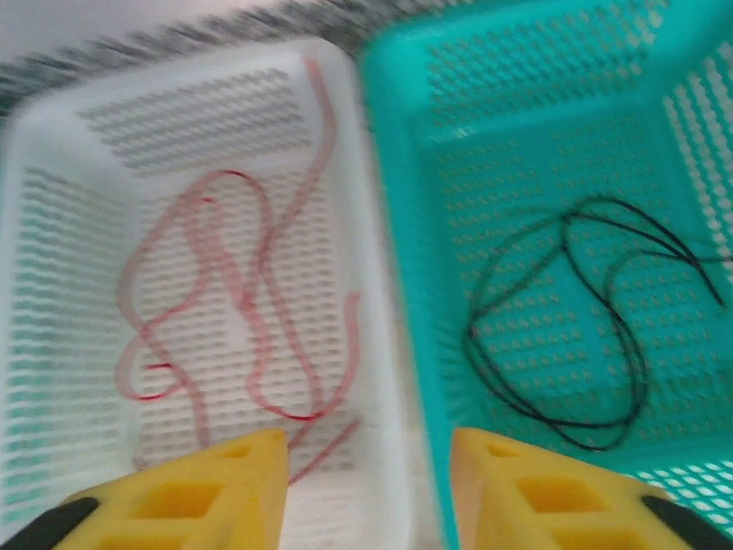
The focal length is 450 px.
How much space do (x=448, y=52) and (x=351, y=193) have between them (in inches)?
5.37

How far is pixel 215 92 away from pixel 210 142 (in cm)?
5.3

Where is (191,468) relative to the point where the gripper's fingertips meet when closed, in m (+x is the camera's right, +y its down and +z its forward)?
(-0.029, -0.005, -0.021)

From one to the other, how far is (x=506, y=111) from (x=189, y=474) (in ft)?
1.242

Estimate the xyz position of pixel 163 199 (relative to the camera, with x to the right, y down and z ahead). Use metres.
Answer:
(-0.187, -0.074, 0.413)

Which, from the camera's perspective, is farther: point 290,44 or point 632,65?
point 632,65

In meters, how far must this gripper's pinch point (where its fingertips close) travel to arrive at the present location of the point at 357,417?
0.255

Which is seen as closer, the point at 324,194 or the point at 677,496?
the point at 677,496

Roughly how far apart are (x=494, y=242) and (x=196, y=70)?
25.9 centimetres

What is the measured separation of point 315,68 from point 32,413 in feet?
1.010

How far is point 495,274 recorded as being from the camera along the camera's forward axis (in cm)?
35.7

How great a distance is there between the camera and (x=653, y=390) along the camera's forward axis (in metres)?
0.321

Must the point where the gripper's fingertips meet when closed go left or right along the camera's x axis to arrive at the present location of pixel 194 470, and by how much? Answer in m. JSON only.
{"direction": "left", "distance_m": 0.028}

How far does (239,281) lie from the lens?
0.383 meters

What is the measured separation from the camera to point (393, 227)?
0.901 feet

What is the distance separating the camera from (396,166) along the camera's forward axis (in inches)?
11.59

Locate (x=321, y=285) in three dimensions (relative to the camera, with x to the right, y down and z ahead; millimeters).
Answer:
(-37, 5, 371)

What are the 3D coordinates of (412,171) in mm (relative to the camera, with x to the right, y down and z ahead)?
(36, -85, 352)

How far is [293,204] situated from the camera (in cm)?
39.3

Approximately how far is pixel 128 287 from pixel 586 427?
38.6cm

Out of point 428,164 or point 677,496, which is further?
point 428,164

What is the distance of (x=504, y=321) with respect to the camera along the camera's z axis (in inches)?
13.66

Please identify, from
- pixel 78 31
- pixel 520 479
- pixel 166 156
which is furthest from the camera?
pixel 166 156

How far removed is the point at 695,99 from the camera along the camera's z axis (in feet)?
1.075

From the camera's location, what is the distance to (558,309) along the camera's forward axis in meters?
0.344

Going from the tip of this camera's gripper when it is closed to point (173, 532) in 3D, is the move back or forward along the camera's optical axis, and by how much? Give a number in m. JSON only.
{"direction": "back", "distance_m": 0.036}

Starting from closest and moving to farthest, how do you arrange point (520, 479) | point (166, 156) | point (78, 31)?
point (520, 479)
point (78, 31)
point (166, 156)
